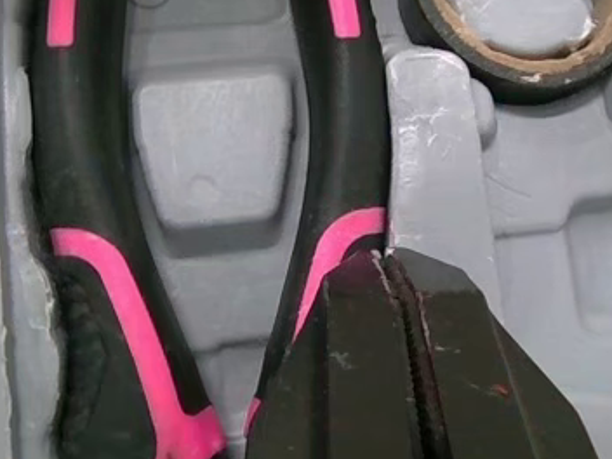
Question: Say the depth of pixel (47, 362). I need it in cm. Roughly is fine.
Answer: It's about 9 cm away.

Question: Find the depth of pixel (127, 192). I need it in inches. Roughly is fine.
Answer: Maybe 4 in.

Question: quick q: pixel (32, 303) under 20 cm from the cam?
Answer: yep

